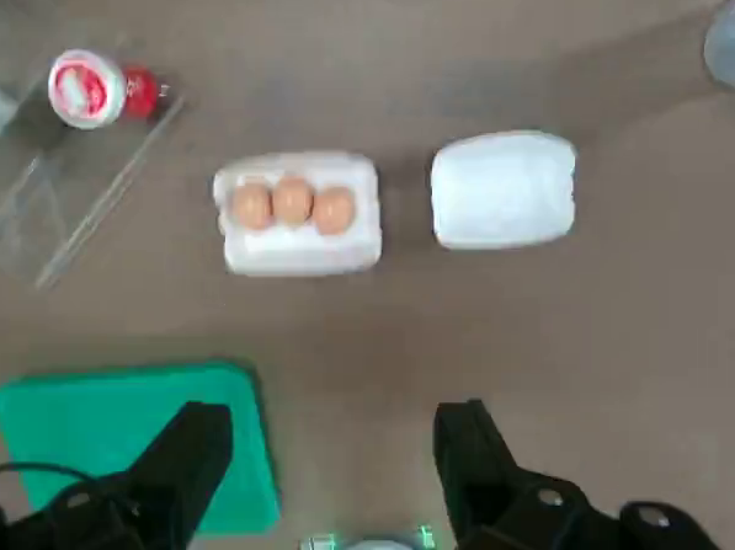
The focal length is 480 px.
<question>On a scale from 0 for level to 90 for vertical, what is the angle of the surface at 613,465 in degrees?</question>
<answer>0 degrees</answer>
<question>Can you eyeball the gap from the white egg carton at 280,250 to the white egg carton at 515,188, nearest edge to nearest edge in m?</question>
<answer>0.055m</answer>
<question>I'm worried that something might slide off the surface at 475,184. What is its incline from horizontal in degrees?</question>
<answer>6 degrees</answer>
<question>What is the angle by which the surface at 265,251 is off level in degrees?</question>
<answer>14 degrees</answer>
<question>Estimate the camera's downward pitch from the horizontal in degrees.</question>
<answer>69 degrees</answer>
